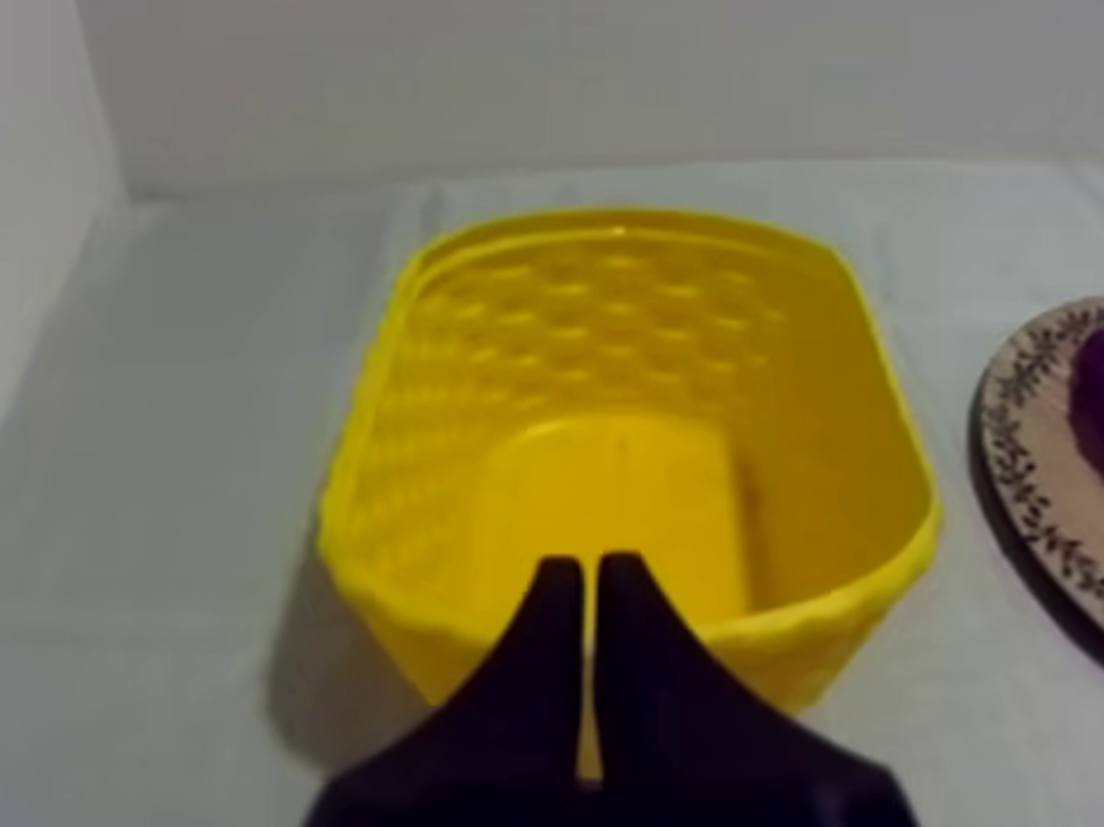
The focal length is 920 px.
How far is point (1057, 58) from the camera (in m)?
0.64
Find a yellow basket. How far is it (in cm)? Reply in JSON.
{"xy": [627, 395], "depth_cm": 46.7}
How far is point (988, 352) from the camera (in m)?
0.50
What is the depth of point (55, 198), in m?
0.57
